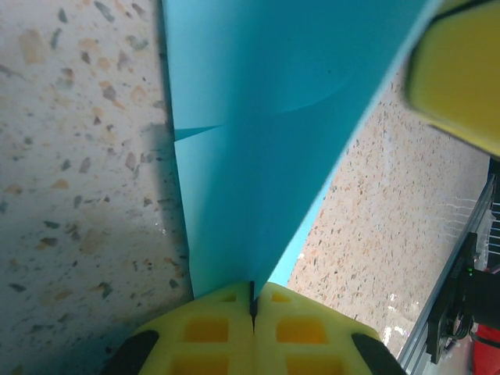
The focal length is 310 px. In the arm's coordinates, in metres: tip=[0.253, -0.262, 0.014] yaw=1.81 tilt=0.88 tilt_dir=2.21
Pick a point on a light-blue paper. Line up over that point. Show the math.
Light-blue paper: at (276, 80)
Going straight down, the gripper lands at: (242, 293)
Error right in the picture ~ 0.005 m
Error up in the picture ~ 0.064 m
Picture right, in the arm's axes = (cos(yaw), sin(yaw)) = (cos(1.81), sin(1.81)) = (-0.237, 0.972)
Picture up, in the arm's axes = (-sin(yaw), cos(yaw)) = (-0.972, -0.237)
Move = error right * picture right + error up * picture up = 0.005 * (-0.237, 0.972) + 0.064 * (-0.972, -0.237) = (-0.063, -0.010) m
New position = tip + move = (0.253, -0.262) + (-0.063, -0.010) = (0.190, -0.272) m
Length of the move = sqrt((-0.063)**2 + (-0.010)**2) = 0.064 m
Lined up already (within 0.02 m)? 0.064 >= 0.02, so no
